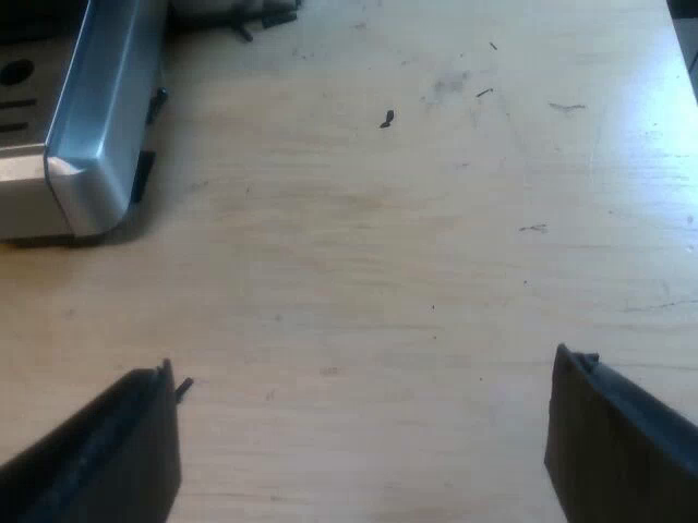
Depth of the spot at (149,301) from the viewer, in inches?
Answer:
13.4 in
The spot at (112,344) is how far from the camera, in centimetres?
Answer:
33.1 cm
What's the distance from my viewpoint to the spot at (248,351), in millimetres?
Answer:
319 mm
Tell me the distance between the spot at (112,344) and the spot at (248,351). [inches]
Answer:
2.7 in
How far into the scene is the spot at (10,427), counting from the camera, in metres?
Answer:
0.315 m
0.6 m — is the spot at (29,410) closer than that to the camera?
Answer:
yes
